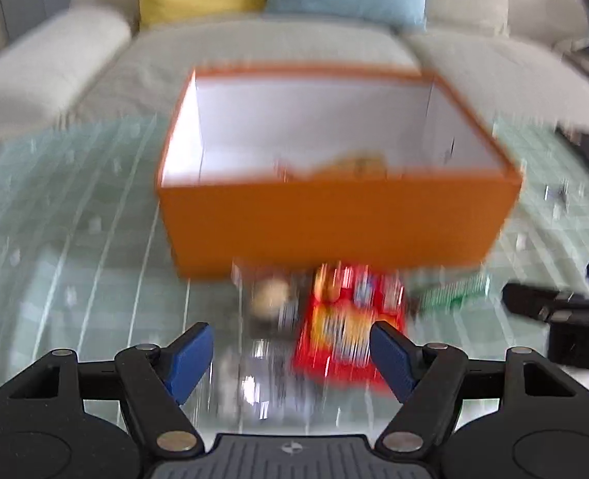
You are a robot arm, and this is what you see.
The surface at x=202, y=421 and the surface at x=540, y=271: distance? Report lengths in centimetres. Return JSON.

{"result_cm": 35.7}

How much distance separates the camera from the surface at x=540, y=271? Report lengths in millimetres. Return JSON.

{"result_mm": 351}

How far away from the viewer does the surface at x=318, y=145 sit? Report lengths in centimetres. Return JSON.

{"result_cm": 47.6}

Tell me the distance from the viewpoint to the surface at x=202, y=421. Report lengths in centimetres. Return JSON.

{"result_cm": 24.9}

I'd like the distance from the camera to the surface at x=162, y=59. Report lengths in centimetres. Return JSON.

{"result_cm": 69.3}

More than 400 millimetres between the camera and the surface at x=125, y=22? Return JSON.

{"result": true}

